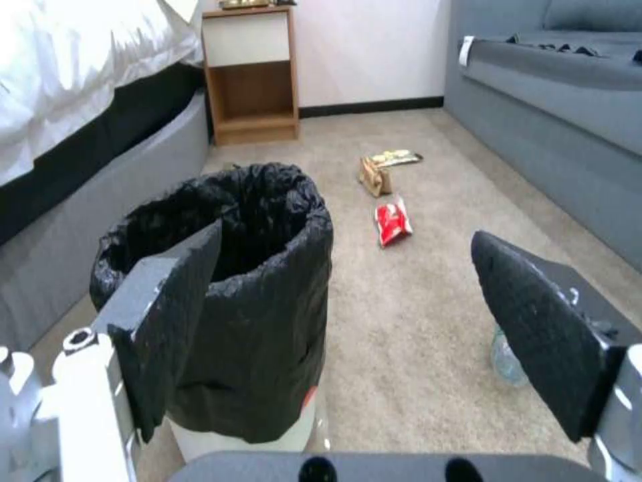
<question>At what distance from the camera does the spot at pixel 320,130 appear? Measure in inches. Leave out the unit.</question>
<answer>65.0</answer>
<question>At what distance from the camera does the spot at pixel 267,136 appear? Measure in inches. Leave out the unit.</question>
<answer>62.1</answer>
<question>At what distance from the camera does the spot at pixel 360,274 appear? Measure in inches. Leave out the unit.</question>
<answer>30.7</answer>
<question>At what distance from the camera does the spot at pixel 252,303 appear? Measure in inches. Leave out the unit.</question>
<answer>11.3</answer>
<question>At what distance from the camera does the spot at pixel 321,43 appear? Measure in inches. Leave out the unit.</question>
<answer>67.6</answer>
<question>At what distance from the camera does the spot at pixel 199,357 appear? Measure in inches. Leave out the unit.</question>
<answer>12.1</answer>
